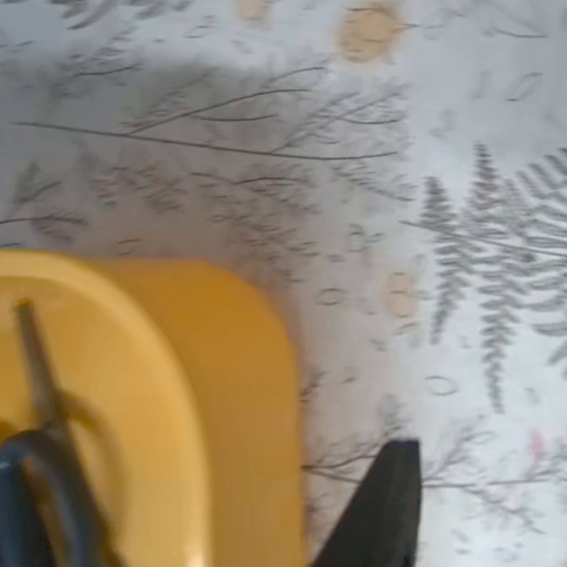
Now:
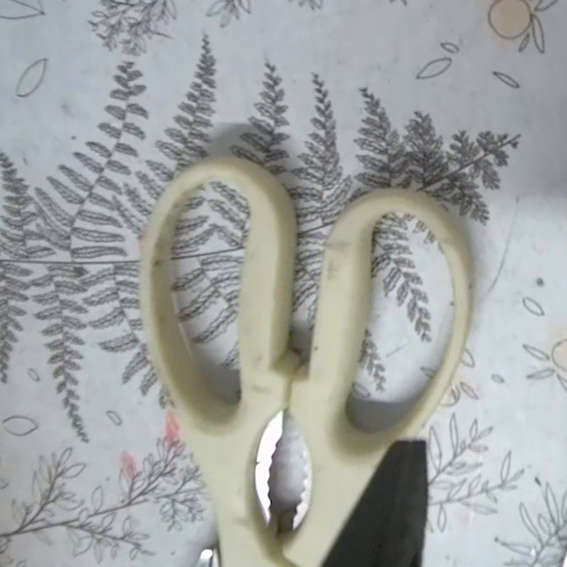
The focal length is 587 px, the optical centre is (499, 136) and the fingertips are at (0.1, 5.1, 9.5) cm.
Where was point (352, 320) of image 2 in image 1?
out of view
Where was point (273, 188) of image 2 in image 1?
out of view
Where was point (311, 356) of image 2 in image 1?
out of view
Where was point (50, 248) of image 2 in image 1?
[505, 232]
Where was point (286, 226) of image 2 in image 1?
out of view
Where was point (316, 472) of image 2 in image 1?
out of view
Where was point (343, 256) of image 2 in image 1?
out of view
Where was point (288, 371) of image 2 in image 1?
out of view
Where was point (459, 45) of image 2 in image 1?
out of view
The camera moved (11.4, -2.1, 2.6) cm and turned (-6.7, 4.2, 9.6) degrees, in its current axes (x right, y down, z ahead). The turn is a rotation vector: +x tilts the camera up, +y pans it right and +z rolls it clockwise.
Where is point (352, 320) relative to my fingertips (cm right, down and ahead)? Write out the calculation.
Match in image 1: out of view, so can't triangulate
Depth ~ 14.1 cm
Right of the camera ~ -3.5 cm
Down from the camera ~ 4.1 cm
From the fingertips = (right, down, depth) - fingertips = (-3.5, 4.1, 14.1) - (0.1, 5.1, 9.5) = (-3.6, -1.0, 4.6) cm
Between the fingers? no
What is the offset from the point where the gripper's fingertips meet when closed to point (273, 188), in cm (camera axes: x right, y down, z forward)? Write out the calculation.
Match in image 1: out of view, so can't triangulate
Depth ~ 14.4 cm
Right of the camera = (x - centre x) * depth / focal length = (273 - 499) * 14.4 / 587 = -5.5 cm
Down from the camera = (y - centre y) * depth / focal length = (188 - 136) * 14.4 / 587 = 1.3 cm
From the fingertips = (right, down, depth) - fingertips = (-5.5, 1.3, 14.4) - (0.1, 5.1, 9.5) = (-5.6, -3.8, 4.9) cm
Between the fingers? no
